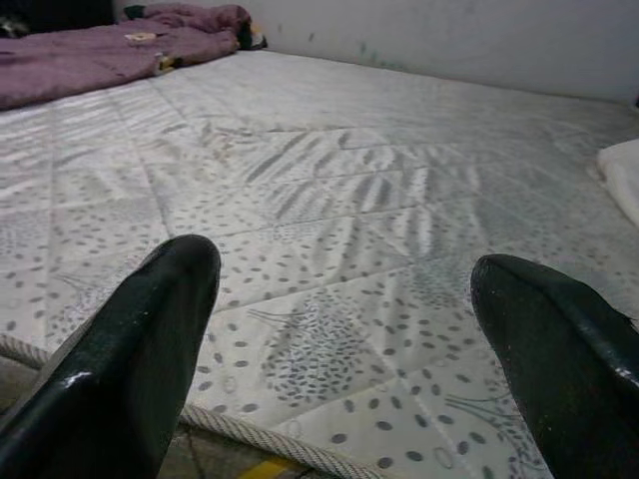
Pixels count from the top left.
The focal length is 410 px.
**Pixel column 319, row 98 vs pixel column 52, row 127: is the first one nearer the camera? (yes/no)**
No

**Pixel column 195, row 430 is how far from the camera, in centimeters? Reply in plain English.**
The distance between the lens and pixel column 195, row 430 is 22.8 centimetres.

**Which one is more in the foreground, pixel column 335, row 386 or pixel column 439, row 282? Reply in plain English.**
For pixel column 335, row 386 versus pixel column 439, row 282, closer to the camera is pixel column 335, row 386.

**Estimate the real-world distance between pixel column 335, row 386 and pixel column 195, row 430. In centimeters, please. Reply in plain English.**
As the crow flies, pixel column 335, row 386 to pixel column 195, row 430 is 8.6 centimetres.

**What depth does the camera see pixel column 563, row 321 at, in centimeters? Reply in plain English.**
Pixel column 563, row 321 sits 6.7 centimetres from the camera.

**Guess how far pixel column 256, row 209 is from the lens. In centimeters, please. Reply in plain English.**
Pixel column 256, row 209 is at a depth of 44.1 centimetres.

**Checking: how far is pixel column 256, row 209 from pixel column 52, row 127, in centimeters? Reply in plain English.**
The distance from pixel column 256, row 209 to pixel column 52, row 127 is 38.7 centimetres.

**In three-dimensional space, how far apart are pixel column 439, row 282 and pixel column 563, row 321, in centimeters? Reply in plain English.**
Straight-line distance, pixel column 439, row 282 to pixel column 563, row 321: 29.9 centimetres.

